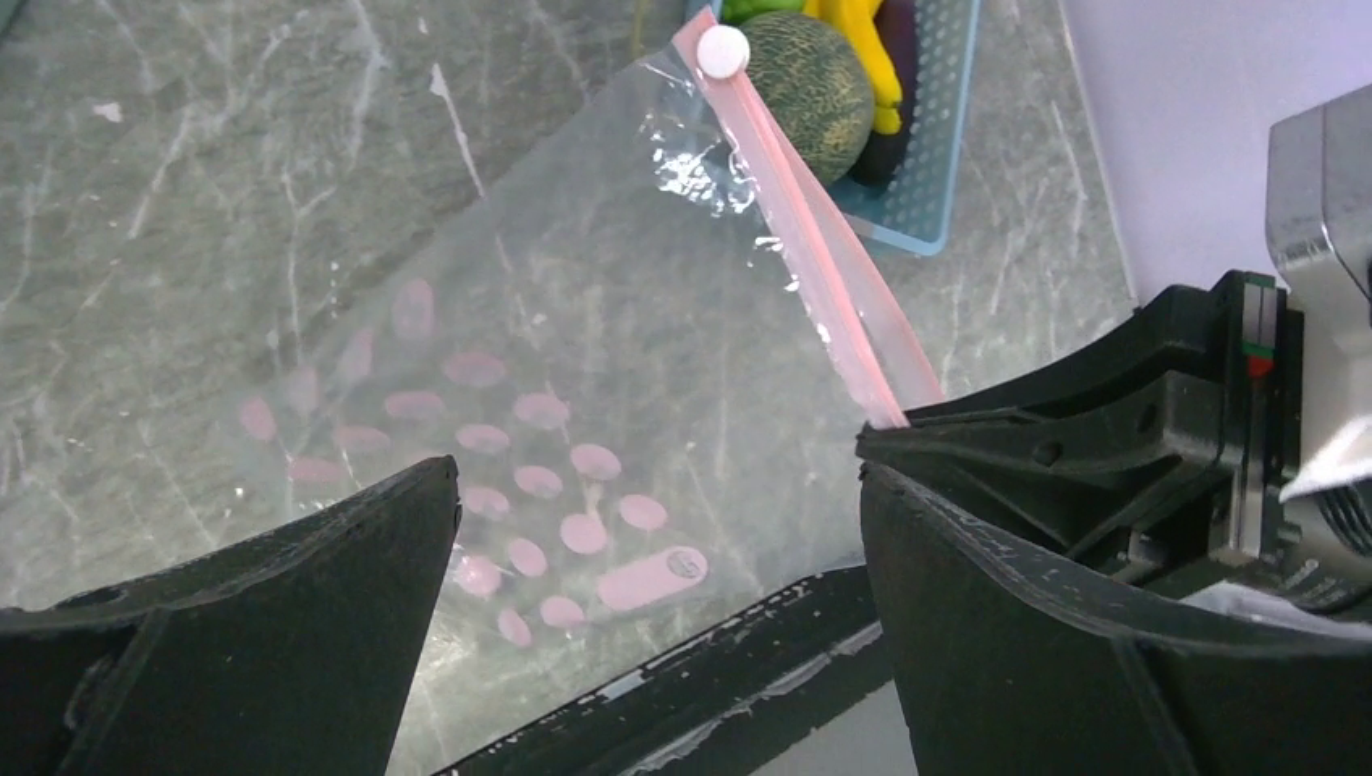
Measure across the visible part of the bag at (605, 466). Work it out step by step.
True span: about 33.7 cm
Opposite edges: (447, 225), (708, 624)
Apparent span = sqrt((708 - 447)^2 + (624 - 225)^2) = 477 px
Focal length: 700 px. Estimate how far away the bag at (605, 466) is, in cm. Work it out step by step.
Depth = focal length * true span / apparent span = 700 * 33.7 / 477 = 49.5 cm
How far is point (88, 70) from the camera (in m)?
0.38
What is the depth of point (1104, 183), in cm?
70.6
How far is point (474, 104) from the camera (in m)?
0.46
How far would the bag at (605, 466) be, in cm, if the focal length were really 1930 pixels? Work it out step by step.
Depth = focal length * true span / apparent span = 1930 * 33.7 / 477 = 136.4 cm
